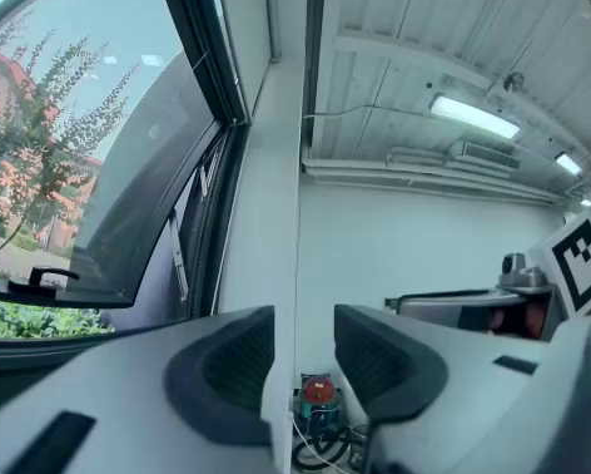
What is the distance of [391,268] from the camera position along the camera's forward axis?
82.69 inches

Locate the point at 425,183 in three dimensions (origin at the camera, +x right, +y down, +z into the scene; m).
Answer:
(1.790, -0.702, 2.213)

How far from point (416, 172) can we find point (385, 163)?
45.2cm

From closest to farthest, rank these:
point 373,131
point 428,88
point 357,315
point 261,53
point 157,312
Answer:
point 357,315 → point 157,312 → point 261,53 → point 428,88 → point 373,131

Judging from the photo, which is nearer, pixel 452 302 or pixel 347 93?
pixel 452 302

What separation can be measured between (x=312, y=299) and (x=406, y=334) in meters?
2.093

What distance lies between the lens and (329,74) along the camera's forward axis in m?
1.075

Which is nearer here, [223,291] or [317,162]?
[223,291]

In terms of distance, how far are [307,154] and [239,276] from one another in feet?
5.641

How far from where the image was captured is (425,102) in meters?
1.315

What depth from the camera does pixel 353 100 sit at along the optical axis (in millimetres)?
1450

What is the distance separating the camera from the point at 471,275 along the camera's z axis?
2011 millimetres

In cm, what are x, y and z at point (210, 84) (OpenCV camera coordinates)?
(-28.5, -49.1, 47.5)

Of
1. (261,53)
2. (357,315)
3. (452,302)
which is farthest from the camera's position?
(261,53)

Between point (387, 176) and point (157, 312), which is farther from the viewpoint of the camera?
point (387, 176)

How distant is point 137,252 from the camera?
49.7 centimetres

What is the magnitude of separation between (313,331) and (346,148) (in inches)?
84.27

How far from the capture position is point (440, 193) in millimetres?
2269

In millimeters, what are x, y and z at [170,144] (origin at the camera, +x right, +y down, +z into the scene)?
(-413, -291, 512)

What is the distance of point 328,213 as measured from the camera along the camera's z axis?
2.298 metres

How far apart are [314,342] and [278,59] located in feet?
8.241

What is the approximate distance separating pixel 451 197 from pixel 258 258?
306.4cm

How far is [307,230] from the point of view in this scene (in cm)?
225.3
